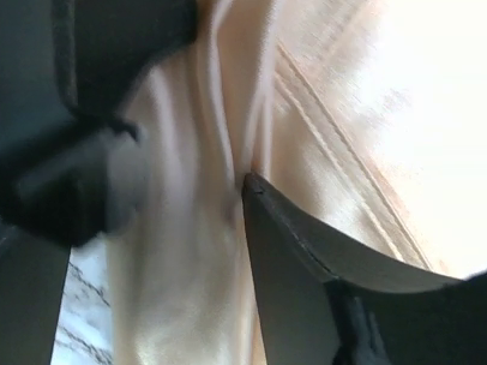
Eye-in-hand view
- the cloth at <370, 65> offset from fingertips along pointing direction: 2.5 cm
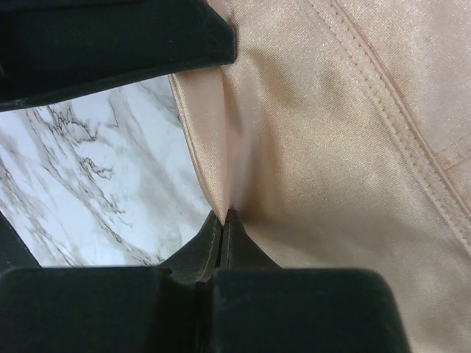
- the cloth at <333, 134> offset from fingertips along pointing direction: 0.7 cm
